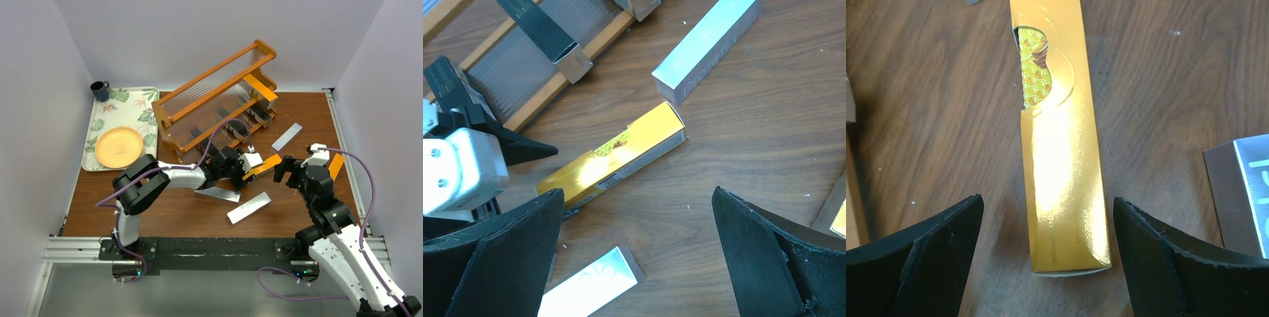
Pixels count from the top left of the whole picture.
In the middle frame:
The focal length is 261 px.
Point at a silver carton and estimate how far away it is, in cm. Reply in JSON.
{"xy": [707, 49], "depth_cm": 30.7}
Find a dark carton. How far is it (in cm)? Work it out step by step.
Position in the image: (549, 36)
Endpoints: (534, 43), (556, 23)
Apparent size = sqrt((556 - 534)^2 + (43 - 23)^2) = 30 px
Real size ≈ 3.8 cm
Distance from the camera = focal length * real size / apparent size = 261 * 3.8 / 30 = 33.1 cm
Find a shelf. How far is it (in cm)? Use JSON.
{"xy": [523, 73], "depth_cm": 41.2}
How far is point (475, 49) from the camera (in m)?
0.434
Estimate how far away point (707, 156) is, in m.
0.317
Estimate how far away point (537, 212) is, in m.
0.112
